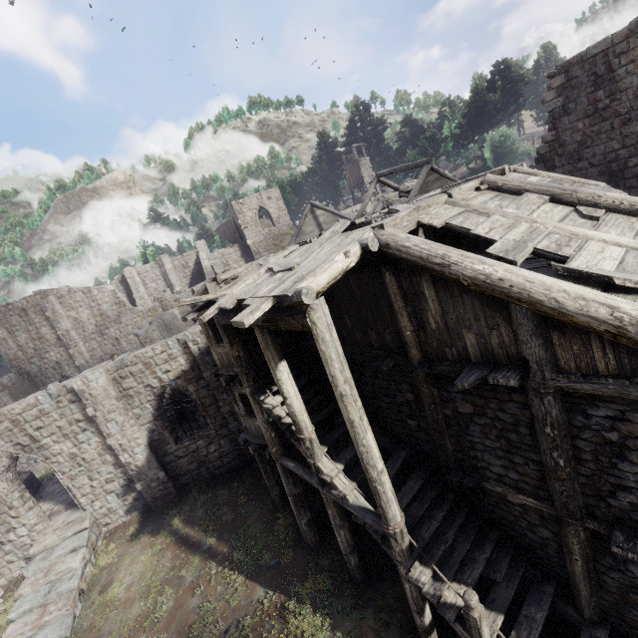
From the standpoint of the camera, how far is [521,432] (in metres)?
6.10

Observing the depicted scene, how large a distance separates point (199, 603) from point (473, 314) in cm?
1351

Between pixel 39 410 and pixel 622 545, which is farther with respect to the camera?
pixel 39 410

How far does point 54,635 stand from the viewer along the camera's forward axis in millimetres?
11391

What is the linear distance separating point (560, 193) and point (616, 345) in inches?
199

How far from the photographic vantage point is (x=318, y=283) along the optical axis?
5.63 meters

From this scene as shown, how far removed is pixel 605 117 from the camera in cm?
1317

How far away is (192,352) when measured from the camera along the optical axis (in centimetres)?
1472

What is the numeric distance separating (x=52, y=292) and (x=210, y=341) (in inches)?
1131

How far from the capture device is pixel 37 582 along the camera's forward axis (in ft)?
42.4

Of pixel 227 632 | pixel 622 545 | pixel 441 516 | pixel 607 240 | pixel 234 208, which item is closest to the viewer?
pixel 622 545

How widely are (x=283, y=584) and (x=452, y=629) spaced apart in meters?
5.44

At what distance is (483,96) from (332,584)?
66.7 metres

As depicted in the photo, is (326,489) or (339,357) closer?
(339,357)

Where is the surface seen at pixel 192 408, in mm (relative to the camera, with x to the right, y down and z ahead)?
(-8771, 6206, 22188)

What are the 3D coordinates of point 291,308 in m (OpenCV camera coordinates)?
(-0.52, -0.20, 6.09)

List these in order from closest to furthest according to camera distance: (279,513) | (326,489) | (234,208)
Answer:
(326,489), (279,513), (234,208)

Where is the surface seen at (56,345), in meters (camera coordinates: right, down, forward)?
(-25.48, 2.56, 30.94)

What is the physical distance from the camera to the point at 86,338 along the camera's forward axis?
103ft

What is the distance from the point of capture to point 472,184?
8.60 m

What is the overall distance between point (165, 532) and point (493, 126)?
65454mm

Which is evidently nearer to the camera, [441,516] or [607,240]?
[607,240]

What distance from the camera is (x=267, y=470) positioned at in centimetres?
1270
